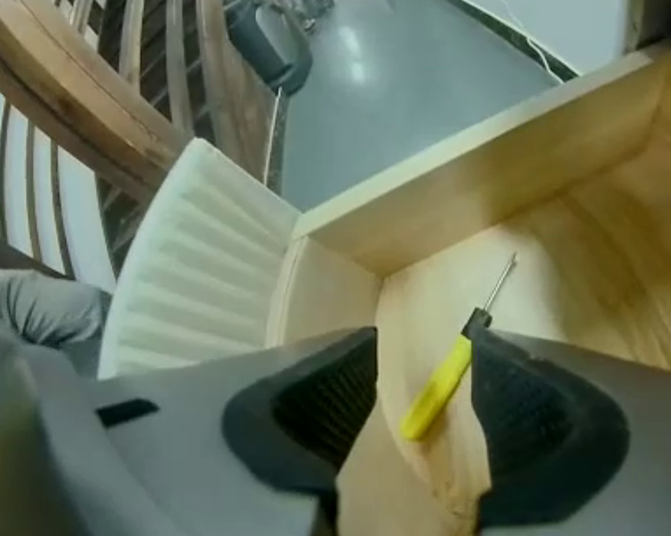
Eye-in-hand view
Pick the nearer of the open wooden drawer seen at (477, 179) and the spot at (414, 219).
The open wooden drawer seen at (477, 179)
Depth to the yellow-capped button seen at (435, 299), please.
Not in this picture
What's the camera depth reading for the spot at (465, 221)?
167 millimetres
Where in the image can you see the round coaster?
Not in view
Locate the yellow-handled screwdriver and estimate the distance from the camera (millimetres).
(437, 391), 166 millimetres
